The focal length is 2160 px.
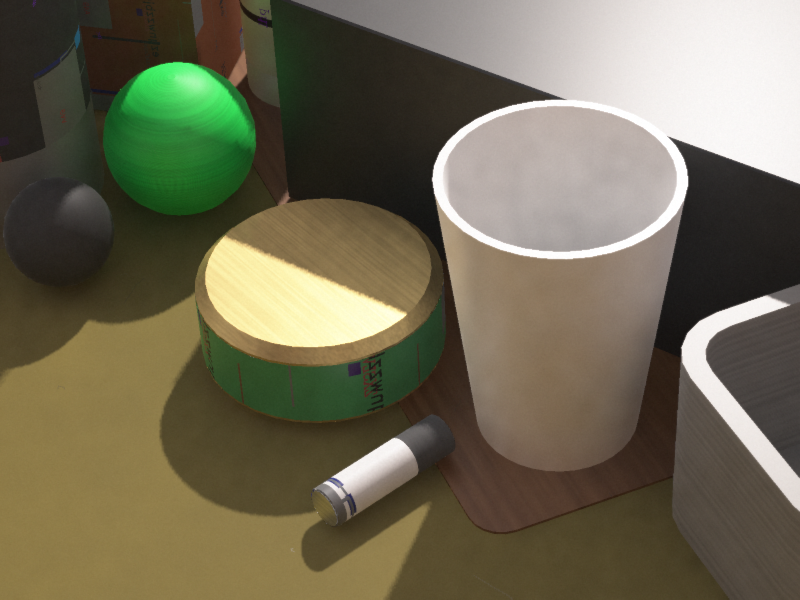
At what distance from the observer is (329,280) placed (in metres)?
0.731

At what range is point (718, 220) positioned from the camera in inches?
27.45

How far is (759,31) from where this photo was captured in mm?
731

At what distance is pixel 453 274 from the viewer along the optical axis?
67.1cm

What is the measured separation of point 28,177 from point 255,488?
16.0 centimetres

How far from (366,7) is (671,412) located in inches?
6.88

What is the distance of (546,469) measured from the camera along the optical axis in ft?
2.325

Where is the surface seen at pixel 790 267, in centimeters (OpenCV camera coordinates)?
(12.5, -1.0, 69.1)

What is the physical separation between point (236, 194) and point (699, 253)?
0.199m

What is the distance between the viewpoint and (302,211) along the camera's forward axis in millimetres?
759

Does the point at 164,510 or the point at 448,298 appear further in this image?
the point at 448,298

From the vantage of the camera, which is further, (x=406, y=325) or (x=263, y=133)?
(x=263, y=133)

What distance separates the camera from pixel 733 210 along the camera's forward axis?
691 mm

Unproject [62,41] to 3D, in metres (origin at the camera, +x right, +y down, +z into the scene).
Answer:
(-0.120, -0.092, 0.772)

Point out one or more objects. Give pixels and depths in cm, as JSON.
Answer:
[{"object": "battery", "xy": [383, 470], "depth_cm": 69.5}, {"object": "ball", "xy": [179, 138], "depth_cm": 77.8}]

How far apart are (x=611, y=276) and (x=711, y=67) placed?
0.110m

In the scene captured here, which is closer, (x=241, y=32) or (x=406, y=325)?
(x=406, y=325)

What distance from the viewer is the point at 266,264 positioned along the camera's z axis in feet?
2.424
